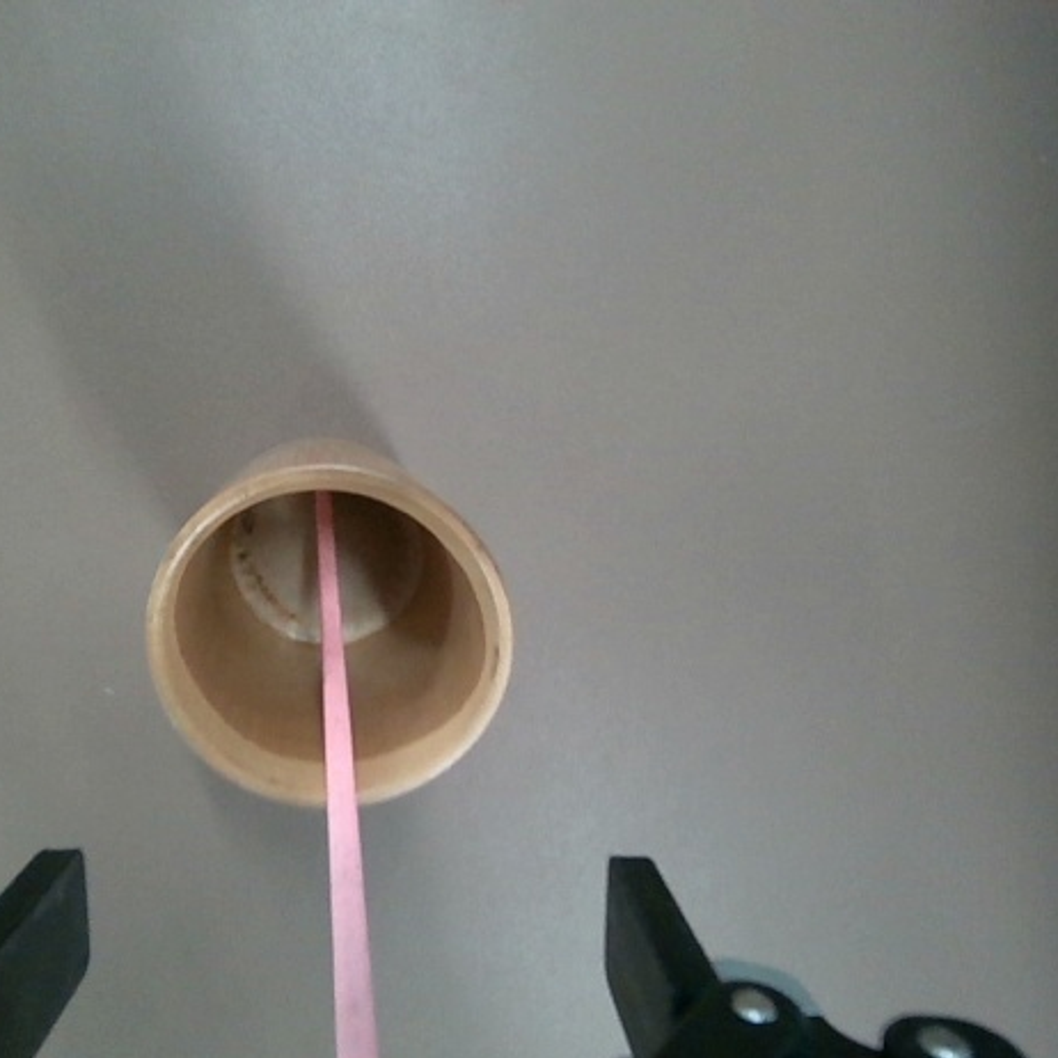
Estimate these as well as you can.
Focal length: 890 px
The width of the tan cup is 0.080 m.
